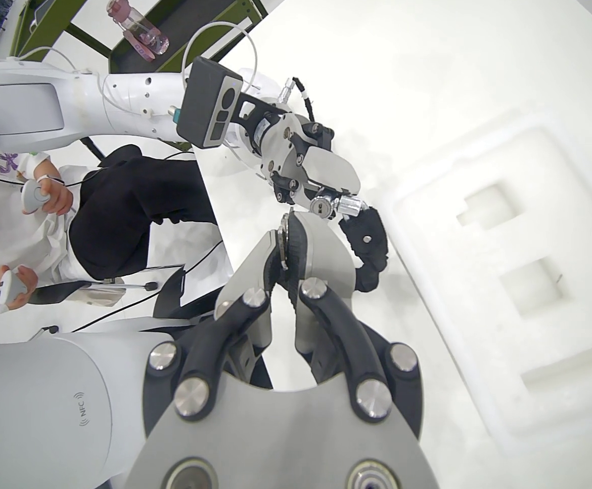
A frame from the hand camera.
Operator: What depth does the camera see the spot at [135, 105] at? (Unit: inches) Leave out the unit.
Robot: 11.2
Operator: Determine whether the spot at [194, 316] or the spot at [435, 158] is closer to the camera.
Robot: spot at [435, 158]
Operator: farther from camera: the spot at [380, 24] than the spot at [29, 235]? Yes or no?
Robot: no
